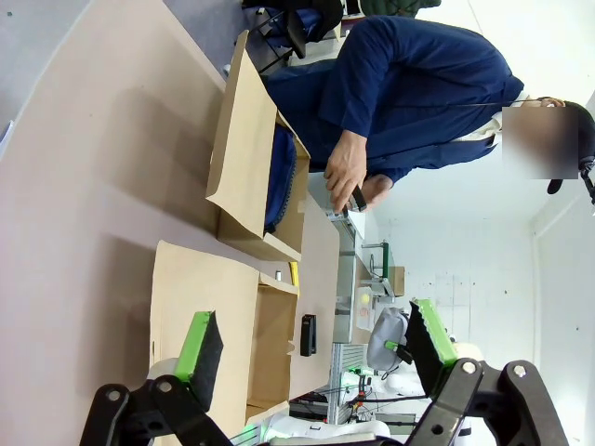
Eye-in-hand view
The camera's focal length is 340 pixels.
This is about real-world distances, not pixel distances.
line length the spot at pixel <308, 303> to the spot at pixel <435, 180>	260.9 centimetres
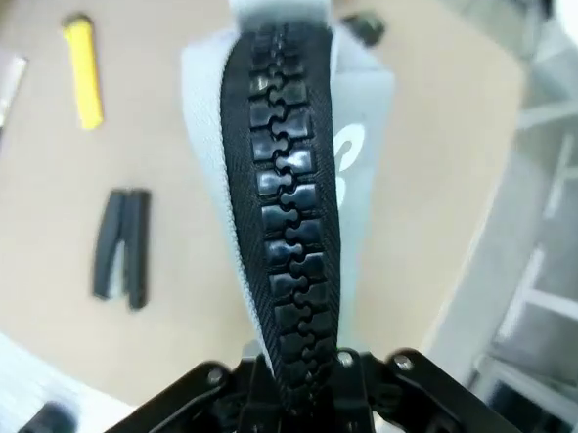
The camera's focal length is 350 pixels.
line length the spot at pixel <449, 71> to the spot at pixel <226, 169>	38.4 centimetres
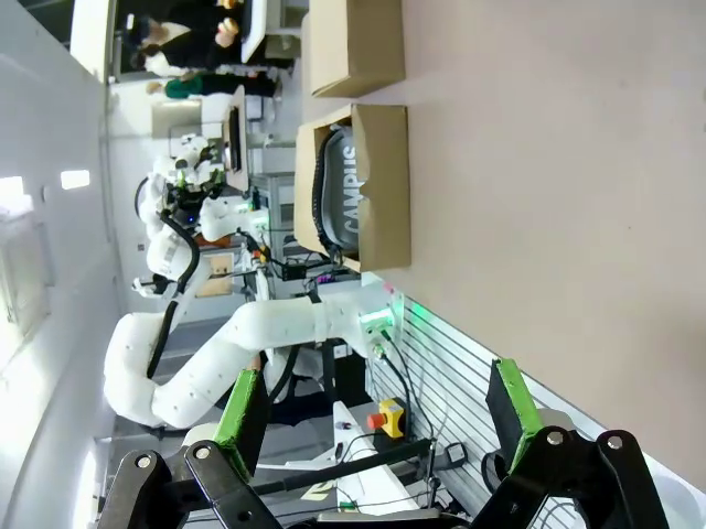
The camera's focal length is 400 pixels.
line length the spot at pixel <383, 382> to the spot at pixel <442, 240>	68.3 centimetres
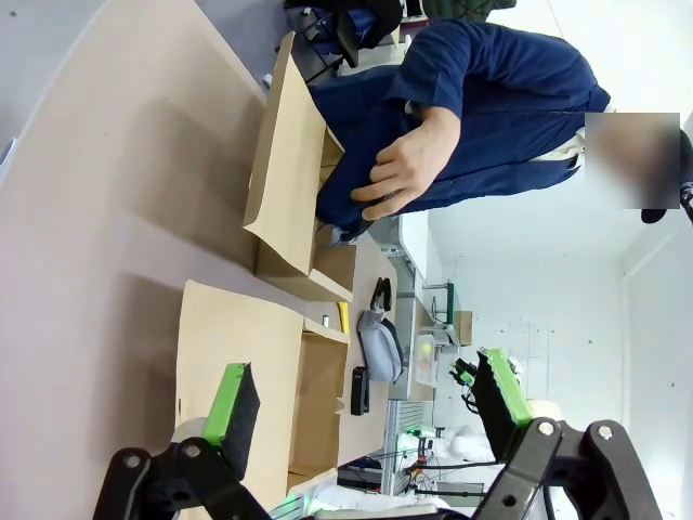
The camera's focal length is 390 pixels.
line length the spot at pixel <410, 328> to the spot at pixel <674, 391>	224.4 centimetres
